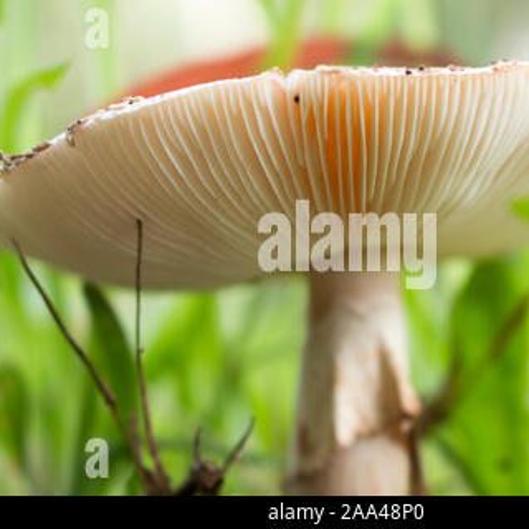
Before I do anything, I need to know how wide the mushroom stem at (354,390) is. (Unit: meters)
0.020 m
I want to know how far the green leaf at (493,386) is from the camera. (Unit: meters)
0.206 m
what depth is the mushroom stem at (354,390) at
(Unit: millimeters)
188 mm
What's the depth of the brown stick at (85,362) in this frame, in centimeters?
17.1 cm
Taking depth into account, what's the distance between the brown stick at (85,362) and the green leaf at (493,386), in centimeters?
7.8 cm
